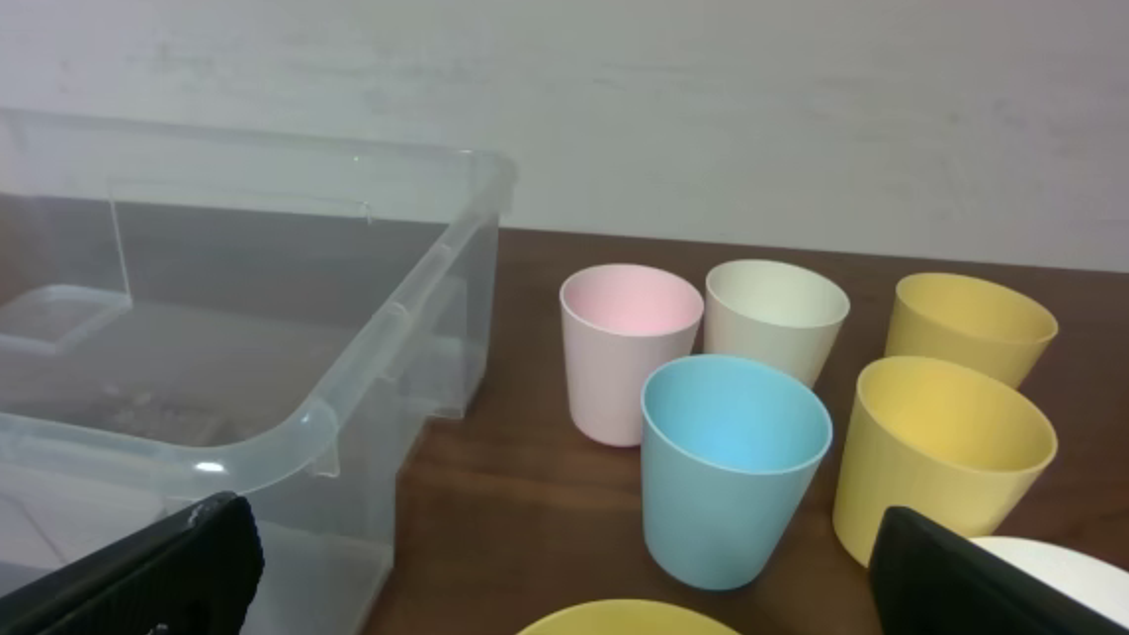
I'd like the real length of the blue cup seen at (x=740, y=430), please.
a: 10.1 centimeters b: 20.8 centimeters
a: 10.1 centimeters
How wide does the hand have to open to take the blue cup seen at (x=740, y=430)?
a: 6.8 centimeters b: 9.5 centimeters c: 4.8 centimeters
a: 6.8 centimeters
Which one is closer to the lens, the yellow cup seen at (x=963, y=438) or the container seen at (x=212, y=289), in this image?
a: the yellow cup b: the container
a: the yellow cup
